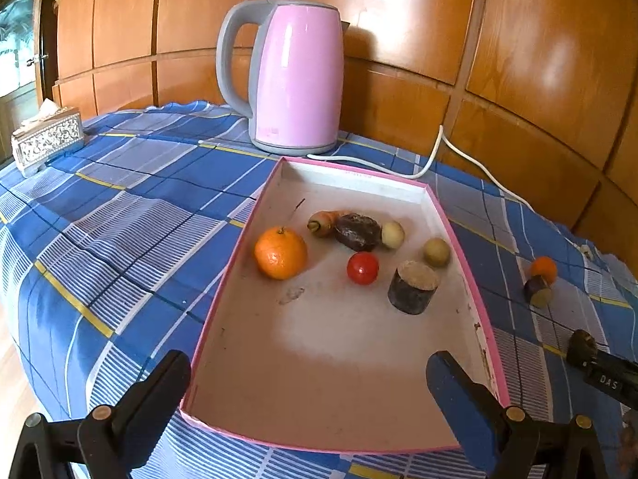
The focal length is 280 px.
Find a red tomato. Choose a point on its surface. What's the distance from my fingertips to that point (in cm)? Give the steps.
Where the fingertips would meet: pixel (307, 341), depth ≈ 13.1 cm
Red tomato: pixel (362, 268), depth ≈ 20.5 cm
Forward = object depth − fingertip depth = 20.5 − 13.1 = 7.4 cm
Right of the fingertips ≈ 4.1 cm
Down from the fingertips ≈ -3.4 cm
Straight-line distance = √(forward² + right² + down²) = √(7.4² + 4.1² + (-3.4)²) = 9.1 cm
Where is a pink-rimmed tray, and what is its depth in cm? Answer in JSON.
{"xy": [471, 283], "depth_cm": 19.9}
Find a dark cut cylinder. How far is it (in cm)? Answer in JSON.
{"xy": [413, 286], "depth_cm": 18.6}
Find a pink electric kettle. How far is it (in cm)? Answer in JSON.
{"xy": [294, 78], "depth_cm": 31.4}
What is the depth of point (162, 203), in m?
0.28
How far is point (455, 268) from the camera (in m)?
0.23
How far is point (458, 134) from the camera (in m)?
0.43
